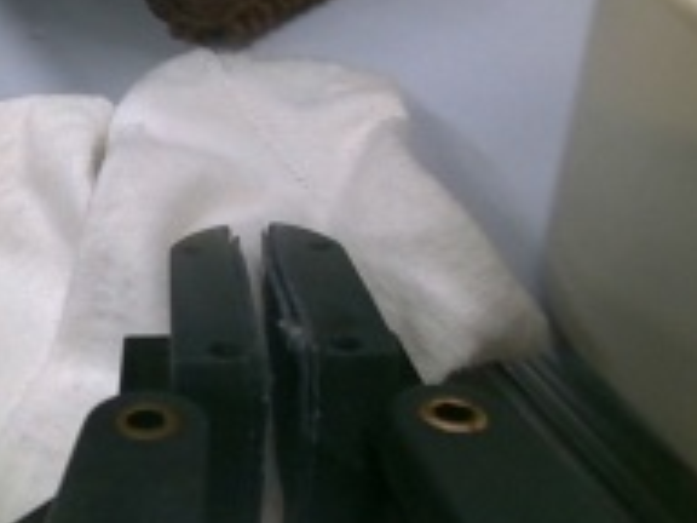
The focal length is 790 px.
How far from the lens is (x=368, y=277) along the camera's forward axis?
0.390ft

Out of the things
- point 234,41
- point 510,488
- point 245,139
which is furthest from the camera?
point 234,41

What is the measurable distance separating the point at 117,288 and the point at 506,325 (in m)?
0.054

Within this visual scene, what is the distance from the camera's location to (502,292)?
0.385 feet

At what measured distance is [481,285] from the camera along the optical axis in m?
0.118

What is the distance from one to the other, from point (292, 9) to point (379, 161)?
5.6 cm

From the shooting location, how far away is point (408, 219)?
12.7 cm

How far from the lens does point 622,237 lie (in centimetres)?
10.5

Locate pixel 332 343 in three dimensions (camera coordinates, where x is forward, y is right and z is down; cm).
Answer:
(8.0, -0.2, 0.8)

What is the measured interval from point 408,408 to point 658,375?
5.6 centimetres

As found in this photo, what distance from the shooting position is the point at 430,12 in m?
0.177

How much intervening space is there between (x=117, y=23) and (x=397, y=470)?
5.71 inches

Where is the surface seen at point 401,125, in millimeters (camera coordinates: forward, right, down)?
(146, 9, -24)

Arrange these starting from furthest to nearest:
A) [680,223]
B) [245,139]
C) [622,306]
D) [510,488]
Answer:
1. [245,139]
2. [622,306]
3. [680,223]
4. [510,488]

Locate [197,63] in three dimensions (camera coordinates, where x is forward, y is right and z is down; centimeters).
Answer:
(16.3, -3.2, -4.2)

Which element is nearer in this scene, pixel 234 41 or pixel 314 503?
pixel 314 503

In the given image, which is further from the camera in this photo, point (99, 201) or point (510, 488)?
point (99, 201)

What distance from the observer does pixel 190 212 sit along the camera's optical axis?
12.5 centimetres

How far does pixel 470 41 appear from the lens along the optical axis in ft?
0.563

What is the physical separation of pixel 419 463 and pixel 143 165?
0.267 ft

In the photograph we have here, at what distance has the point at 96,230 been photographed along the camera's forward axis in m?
0.118

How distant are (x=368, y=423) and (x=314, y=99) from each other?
91 mm

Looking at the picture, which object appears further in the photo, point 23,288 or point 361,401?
point 23,288
